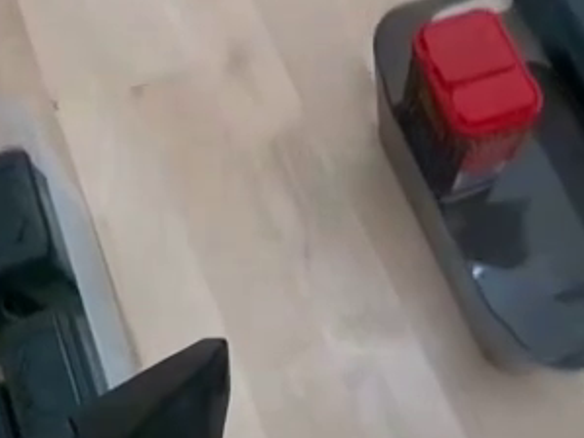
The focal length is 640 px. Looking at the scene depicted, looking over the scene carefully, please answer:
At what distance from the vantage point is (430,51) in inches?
11.96

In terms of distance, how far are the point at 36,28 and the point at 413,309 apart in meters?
0.30

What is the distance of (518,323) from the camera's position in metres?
0.34

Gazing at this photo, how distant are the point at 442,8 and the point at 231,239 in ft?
0.55

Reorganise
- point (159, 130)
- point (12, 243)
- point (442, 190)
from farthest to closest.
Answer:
point (159, 130) → point (442, 190) → point (12, 243)

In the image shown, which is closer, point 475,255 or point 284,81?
point 475,255

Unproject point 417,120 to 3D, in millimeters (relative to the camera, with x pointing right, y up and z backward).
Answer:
(66, 52, -330)

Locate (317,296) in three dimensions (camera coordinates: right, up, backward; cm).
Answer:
(1.5, -4.3, -35.1)

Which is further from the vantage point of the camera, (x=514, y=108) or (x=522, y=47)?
(x=522, y=47)

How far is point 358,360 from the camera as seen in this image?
1.104 feet

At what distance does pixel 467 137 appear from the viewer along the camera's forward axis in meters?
0.29

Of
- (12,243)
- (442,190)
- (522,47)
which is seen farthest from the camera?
(522,47)

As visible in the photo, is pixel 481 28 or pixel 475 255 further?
pixel 475 255

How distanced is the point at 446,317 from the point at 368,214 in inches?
2.93

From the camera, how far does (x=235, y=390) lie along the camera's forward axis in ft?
1.10

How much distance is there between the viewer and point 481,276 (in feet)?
1.15

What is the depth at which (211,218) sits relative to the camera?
1.216 feet

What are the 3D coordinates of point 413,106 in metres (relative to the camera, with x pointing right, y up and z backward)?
(0.064, 0.058, -0.328)

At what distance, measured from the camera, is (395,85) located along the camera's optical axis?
0.33 metres

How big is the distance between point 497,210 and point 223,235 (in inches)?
6.28

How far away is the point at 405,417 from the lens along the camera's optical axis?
1.064ft

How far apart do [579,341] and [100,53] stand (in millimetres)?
336

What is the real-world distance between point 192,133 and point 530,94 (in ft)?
0.65
